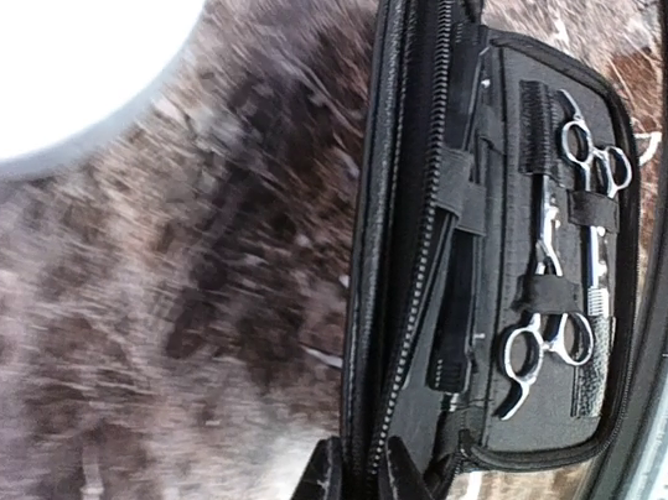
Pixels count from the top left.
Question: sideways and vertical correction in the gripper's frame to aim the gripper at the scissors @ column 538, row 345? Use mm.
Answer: right: 79 millimeters / down: 28 millimeters

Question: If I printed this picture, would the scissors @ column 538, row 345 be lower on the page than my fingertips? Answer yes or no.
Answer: no

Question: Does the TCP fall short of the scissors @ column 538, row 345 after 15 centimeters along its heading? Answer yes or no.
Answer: no

